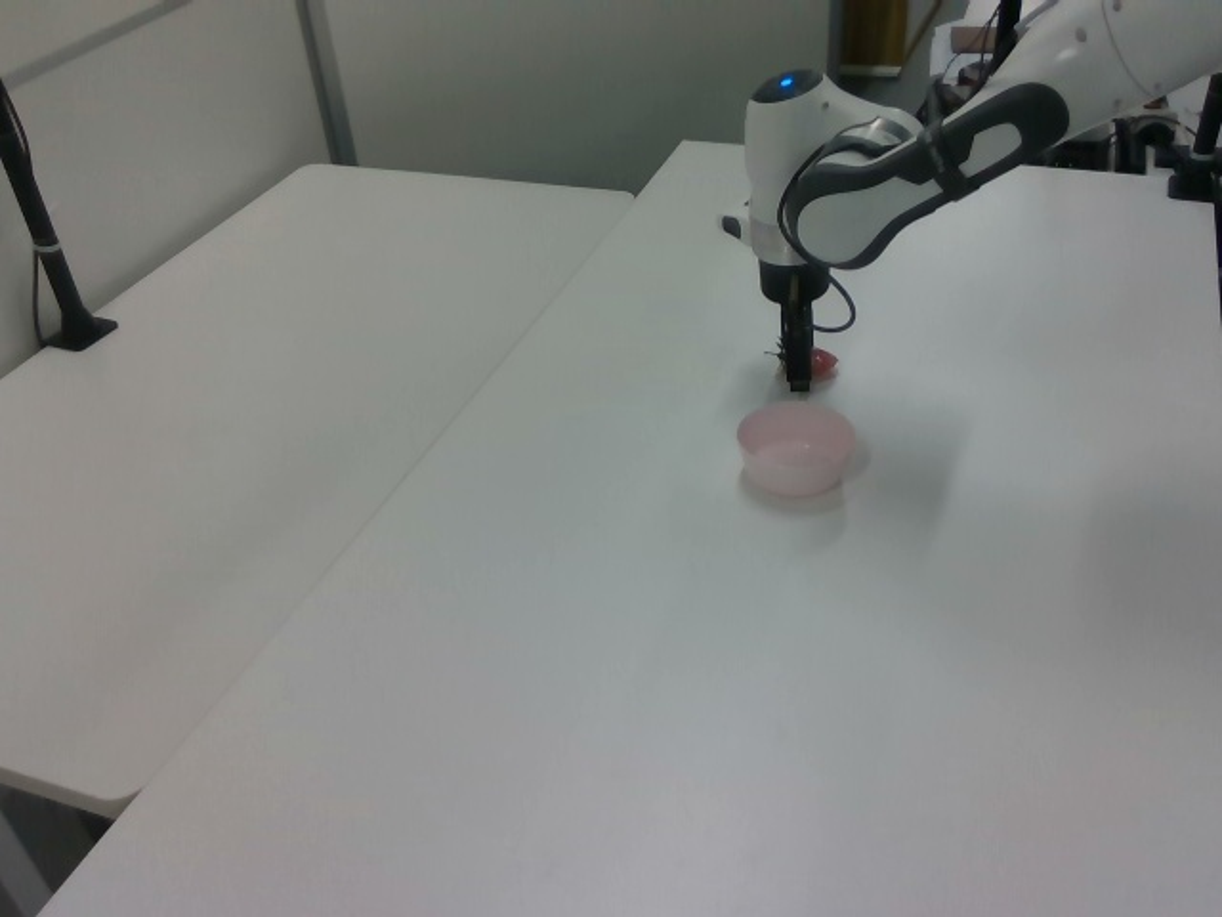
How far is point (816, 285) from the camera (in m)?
1.219
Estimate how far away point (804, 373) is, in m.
1.249
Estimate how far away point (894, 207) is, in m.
1.004
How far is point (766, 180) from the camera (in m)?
1.133
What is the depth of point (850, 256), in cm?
104.6
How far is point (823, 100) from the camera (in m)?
1.081
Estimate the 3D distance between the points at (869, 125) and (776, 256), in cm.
16.7
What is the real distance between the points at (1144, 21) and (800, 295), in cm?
43.2
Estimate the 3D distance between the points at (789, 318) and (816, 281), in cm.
4.9
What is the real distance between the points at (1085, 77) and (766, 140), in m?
0.297
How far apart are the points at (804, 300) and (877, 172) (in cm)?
24.4
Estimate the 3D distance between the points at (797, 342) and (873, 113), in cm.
24.8
